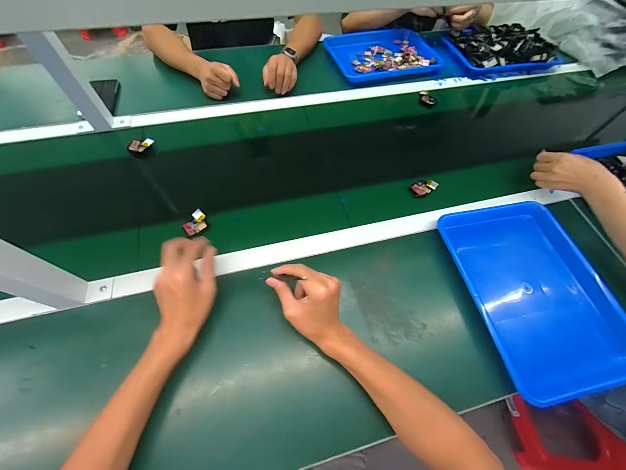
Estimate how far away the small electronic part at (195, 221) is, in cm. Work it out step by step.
Edges: (205, 214), (186, 234)
Real size ~ 5.4 cm
Size in pixels = sqrt((205 - 186)**2 + (234 - 214)**2) = 28 px
Focal length ~ 260 px
Distance = focal length * real size / size in pixels = 260 * 5.4 / 28 = 50.1 cm
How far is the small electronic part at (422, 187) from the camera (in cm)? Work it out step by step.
Edges: (413, 194), (437, 182)
Real size ~ 6.0 cm
Size in pixels = sqrt((437 - 413)**2 + (194 - 182)**2) = 27 px
Distance = focal length * real size / size in pixels = 260 * 6.0 / 27 = 57.8 cm
